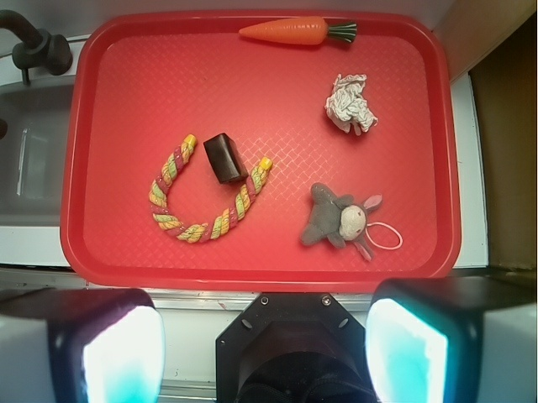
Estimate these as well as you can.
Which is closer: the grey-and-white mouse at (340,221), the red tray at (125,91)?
The grey-and-white mouse is the nearer one.
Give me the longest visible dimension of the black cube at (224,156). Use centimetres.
I'd put the black cube at (224,156) at 4.5cm.
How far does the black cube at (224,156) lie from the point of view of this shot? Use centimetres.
It's 24.6cm away.
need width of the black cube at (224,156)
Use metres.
I'd estimate 0.026m.
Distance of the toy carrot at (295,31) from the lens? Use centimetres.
Depth: 28.8cm.
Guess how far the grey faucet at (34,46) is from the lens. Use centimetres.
Around 27.0cm.
